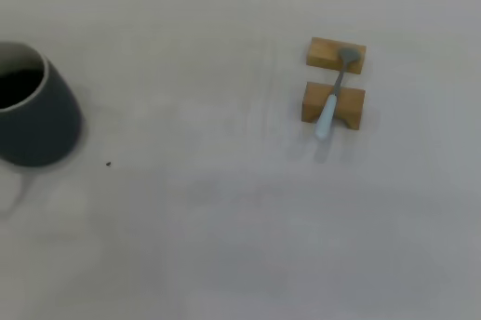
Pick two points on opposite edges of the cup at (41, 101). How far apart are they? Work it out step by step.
Actual span ~ 10.7 cm
Opposite edges: (41, 54), (41, 166)
Apparent span = 166 - 54 = 112 px
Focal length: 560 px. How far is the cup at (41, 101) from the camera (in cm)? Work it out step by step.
Depth = focal length * actual span / apparent span = 560 * 10.7 / 112 = 53.5 cm
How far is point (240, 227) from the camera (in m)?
0.541
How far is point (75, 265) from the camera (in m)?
0.516
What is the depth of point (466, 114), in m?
0.620
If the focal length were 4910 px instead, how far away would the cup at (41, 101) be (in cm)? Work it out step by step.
Depth = focal length * actual span / apparent span = 4910 * 10.7 / 112 = 469.1 cm
